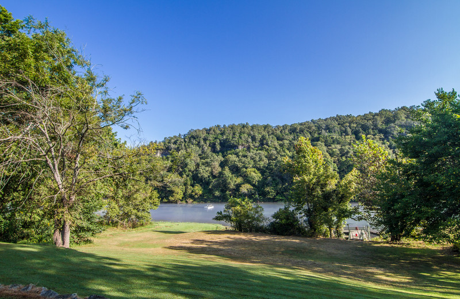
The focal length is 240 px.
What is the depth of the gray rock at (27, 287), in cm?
427.1
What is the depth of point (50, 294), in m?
4.102
